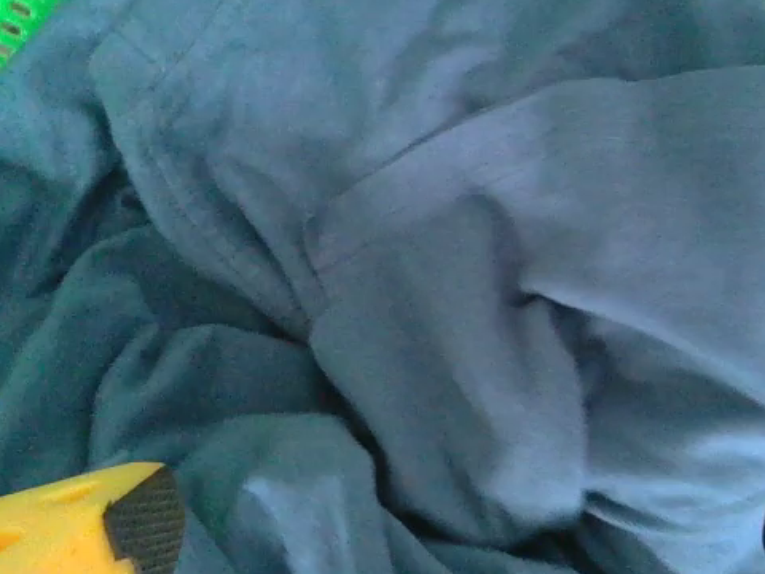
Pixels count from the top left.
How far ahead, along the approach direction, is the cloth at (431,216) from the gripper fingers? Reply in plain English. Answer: The forward offset of the cloth at (431,216) from the gripper's fingertips along the gripper's axis is 10.2 cm.
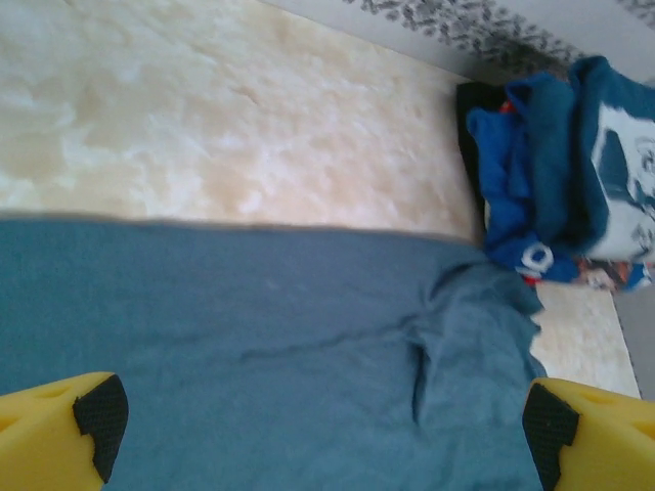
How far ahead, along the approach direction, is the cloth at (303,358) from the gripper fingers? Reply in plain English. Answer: The forward offset of the cloth at (303,358) from the gripper's fingertips along the gripper's axis is 18.5 cm.
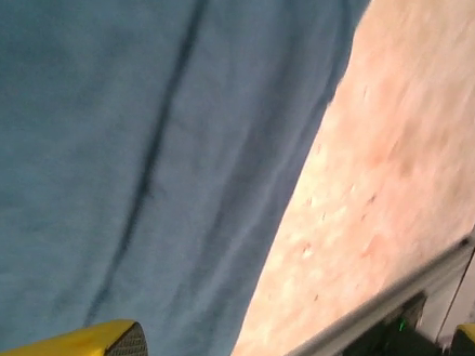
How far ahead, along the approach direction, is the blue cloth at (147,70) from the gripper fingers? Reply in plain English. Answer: The forward offset of the blue cloth at (147,70) from the gripper's fingertips along the gripper's axis is 9.1 cm.
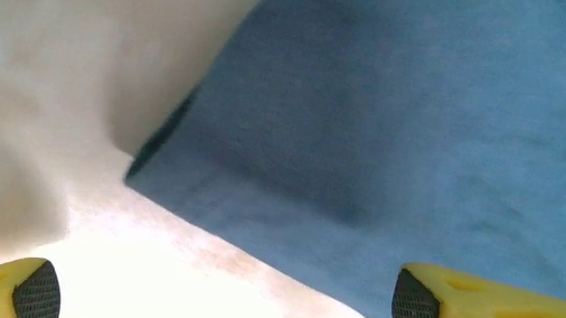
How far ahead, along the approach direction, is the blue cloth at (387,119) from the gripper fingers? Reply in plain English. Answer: The forward offset of the blue cloth at (387,119) from the gripper's fingertips along the gripper's axis is 4.0 cm.
